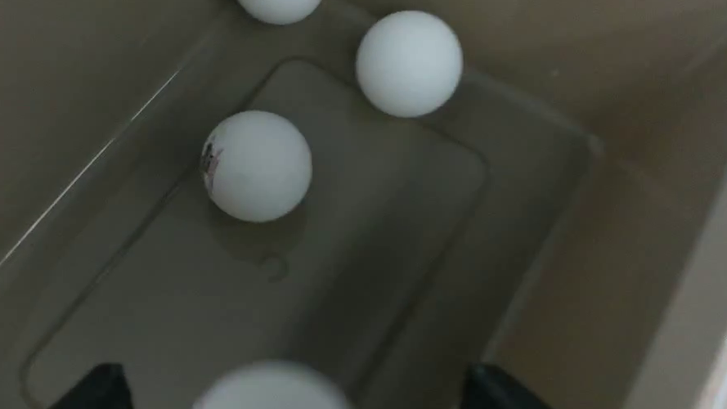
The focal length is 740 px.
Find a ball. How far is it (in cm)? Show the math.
Location: (407, 59)
Edge pixels: (356, 64), (462, 64)
Size in the image = 462 - 356 = 106 px
Actual size ≈ 4.0 cm
Depth = focal length · actual size / size in the image = 740 · 4.0 / 106 = 27.9 cm
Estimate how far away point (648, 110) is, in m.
0.274
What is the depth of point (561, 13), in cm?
27.4
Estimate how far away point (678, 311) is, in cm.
18.1
